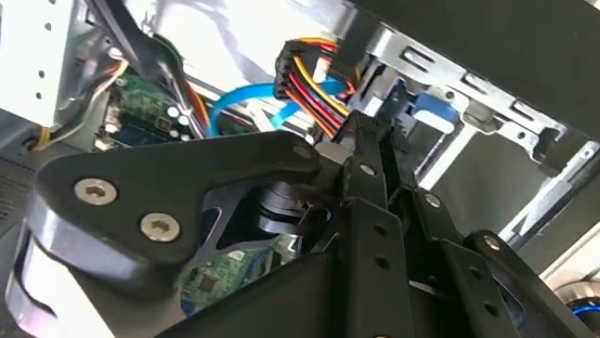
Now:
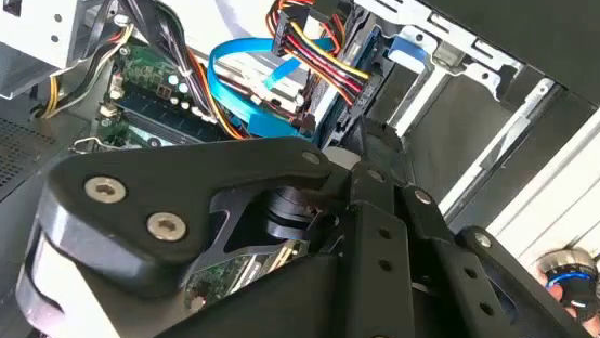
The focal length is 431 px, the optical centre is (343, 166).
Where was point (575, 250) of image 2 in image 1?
[594, 282]
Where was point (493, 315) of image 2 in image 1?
on the gripper
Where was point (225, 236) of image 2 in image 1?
on the gripper
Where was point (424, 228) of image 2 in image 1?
on the gripper
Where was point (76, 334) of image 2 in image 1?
on the gripper
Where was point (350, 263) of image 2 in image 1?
on the gripper
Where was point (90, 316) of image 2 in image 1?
on the gripper
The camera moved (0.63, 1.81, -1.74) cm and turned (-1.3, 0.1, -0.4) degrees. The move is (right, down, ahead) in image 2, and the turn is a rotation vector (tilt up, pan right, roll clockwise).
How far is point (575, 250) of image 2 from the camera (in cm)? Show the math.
Same point in image 1: (594, 282)
Lens distortion: small
With the camera's turn undone = (594, 282) rotated by (1.3, -0.1, 0.4) degrees = (591, 273)
Disparity in y = 273 − 250 = 23 px
Pixels from centre = 273 − 166 = 107 px
Depth = (focal length × move down − pixels from centre × move ahead) ÷ disparity = (431 × 1.81 − 107 × (-1.74)) ÷ 23 = (780.11 − (-186.18)) ÷ 23 = 966.29 ÷ 23 = 42.0 cm
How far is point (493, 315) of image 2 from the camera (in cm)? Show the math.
Same point in image 1: it moves with the camera, so can't triangulate
Depth ≈ 8.6 cm
